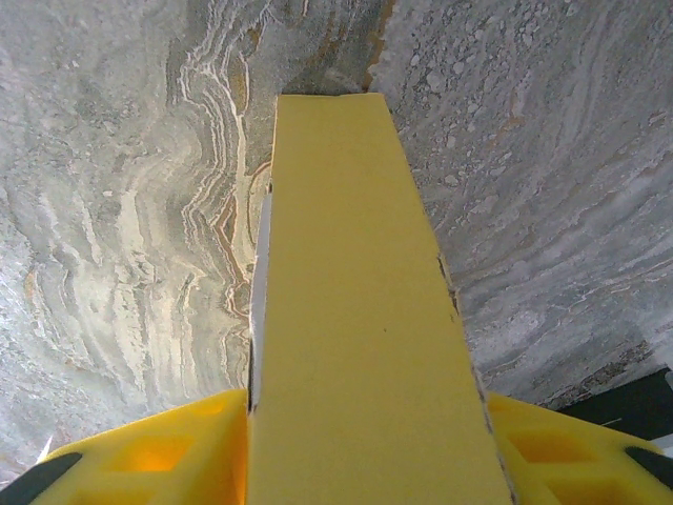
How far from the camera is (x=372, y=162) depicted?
0.314 ft

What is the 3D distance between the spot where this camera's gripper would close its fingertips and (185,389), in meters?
0.168

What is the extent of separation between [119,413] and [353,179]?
227 mm

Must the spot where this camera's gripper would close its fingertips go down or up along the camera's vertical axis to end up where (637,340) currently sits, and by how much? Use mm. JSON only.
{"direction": "down", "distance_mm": 22}

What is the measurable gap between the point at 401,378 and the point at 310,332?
0.61 inches

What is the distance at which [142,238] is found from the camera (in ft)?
0.482

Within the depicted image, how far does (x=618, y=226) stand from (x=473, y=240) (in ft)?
0.220

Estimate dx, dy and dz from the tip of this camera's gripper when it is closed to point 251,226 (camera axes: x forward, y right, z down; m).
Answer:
(0.058, -0.034, -0.045)

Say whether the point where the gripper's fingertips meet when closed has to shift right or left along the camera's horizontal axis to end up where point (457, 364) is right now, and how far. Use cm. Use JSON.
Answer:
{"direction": "right", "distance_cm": 1.6}

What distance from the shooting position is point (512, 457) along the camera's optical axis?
0.199ft

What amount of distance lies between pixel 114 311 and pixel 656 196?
232 mm

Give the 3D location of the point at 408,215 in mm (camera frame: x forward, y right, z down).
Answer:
(84, 14, -8)

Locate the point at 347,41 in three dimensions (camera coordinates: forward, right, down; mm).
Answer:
(109, 2, -56)

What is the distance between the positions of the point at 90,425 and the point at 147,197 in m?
0.186

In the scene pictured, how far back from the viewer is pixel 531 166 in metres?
0.148

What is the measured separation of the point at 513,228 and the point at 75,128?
159mm

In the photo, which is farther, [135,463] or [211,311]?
[211,311]

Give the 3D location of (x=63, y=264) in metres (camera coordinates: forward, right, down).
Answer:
(0.151, -0.103, 0.004)

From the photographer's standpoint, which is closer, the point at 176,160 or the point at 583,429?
the point at 583,429

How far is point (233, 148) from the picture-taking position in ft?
0.416

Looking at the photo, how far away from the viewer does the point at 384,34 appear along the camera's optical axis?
10.9 centimetres

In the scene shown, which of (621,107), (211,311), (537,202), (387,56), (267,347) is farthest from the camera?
(211,311)

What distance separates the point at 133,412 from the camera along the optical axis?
240mm

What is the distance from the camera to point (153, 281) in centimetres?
16.4

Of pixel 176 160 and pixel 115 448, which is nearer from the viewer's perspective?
pixel 115 448

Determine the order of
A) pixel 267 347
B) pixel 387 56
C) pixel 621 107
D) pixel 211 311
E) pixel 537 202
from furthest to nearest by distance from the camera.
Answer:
pixel 211 311
pixel 537 202
pixel 621 107
pixel 387 56
pixel 267 347

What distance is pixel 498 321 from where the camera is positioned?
0.731 feet
